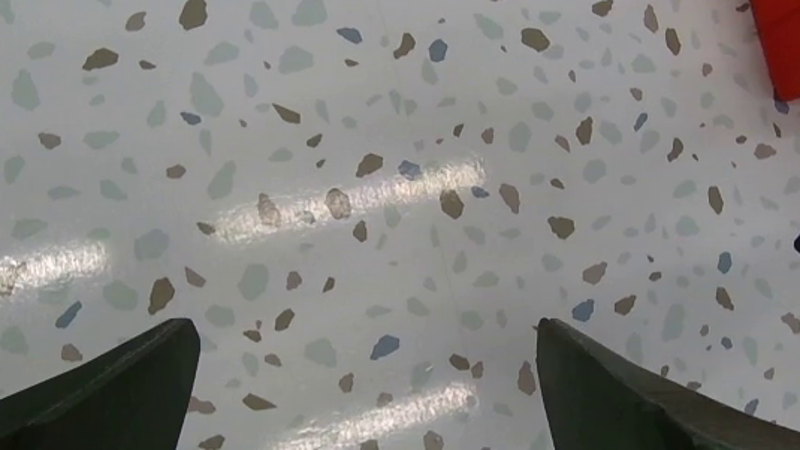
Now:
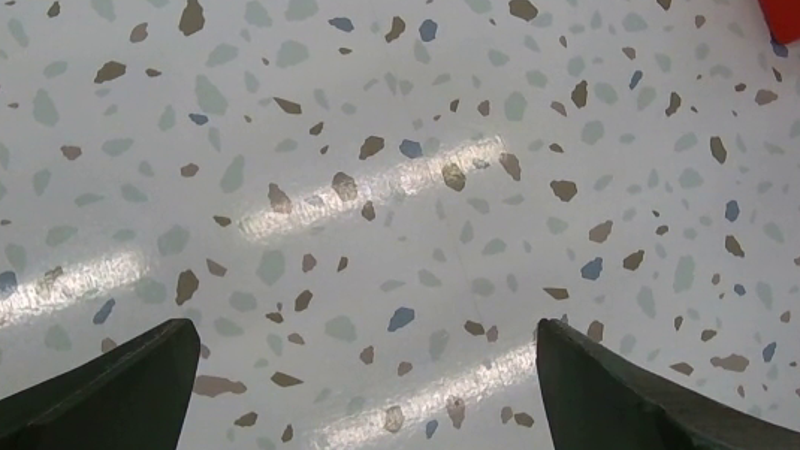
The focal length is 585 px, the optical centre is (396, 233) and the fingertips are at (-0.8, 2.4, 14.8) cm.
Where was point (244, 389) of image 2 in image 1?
[213, 409]
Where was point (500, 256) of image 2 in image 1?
[491, 289]
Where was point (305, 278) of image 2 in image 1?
[288, 297]
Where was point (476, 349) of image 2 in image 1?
[459, 384]
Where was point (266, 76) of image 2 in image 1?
[267, 81]
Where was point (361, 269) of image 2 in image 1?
[347, 292]
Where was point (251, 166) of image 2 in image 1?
[242, 174]
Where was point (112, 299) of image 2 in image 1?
[79, 303]
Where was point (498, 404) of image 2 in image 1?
[478, 444]
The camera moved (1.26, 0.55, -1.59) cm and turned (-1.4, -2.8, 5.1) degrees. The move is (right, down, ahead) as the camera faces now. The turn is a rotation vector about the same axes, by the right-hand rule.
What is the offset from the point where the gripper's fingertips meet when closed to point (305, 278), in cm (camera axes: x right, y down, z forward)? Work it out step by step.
In image 1: (288, 297)
Lens distortion: small
Without the rotation = (288, 297) rotated by (1.4, 2.8, -5.1) degrees = (323, 290)
Parallax in x = 323 - 305 = 18 px
Pixels from centre = 323 - 396 = -73 px
Depth = (focal length × move right - pixels from centre × move ahead) / parallax = (585 × 1.26 - (-73) × (-1.59)) / 18 = (737.1 - 116.07) / 18 = 621.03 / 18 = 34.5 cm
Right of the camera = (x - centre x) × depth / focal length = (305 - 396) × 34.5 / 585 = -5.4 cm
Down from the camera = (y - centre y) × depth / focal length = (278 - 233) × 34.5 / 585 = 2.7 cm
From the fingertips = (right, down, depth) - fingertips = (-5.4, 2.7, 34.5) - (-0.8, 2.4, 14.8) = (-4.6, 0.3, 19.7) cm
Between the fingers? no
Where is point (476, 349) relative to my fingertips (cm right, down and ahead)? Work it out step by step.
In image 1: (459, 384)
Lens distortion: small
Without the rotation = (459, 384) rotated by (1.4, 2.8, -5.1) degrees = (500, 362)
Parallax in x = 500 - 476 = 24 px
Pixels from centre = 500 - 396 = 104 px
Depth = (focal length × move right - pixels from centre × move ahead) / parallax = (585 × 1.26 - 104 × (-1.59)) / 24 = (737.1 - (-165.36)) / 24 = 902.46 / 24 = 37.6 cm
Right of the camera = (x - centre x) × depth / focal length = (476 - 396) × 37.6 / 585 = 5.1 cm
Down from the camera = (y - centre y) × depth / focal length = (349 - 233) × 37.6 / 585 = 7.5 cm
From the fingertips = (right, down, depth) - fingertips = (5.1, 7.5, 37.6) - (-0.8, 2.4, 14.8) = (5.9, 5.1, 22.8) cm
Between the fingers? no
